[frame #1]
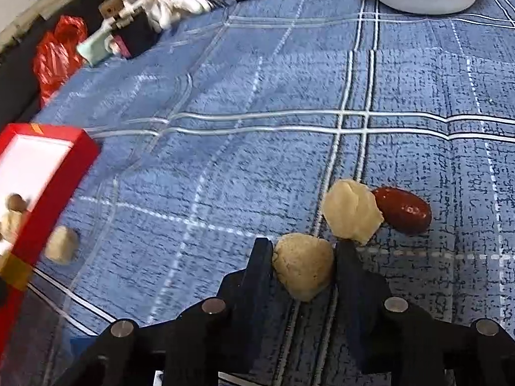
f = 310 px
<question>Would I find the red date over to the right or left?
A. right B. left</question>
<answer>A.</answer>
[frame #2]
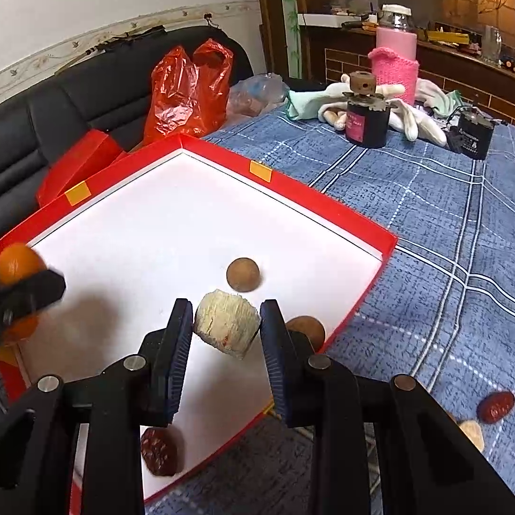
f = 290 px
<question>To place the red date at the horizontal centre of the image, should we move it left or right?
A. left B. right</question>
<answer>B.</answer>
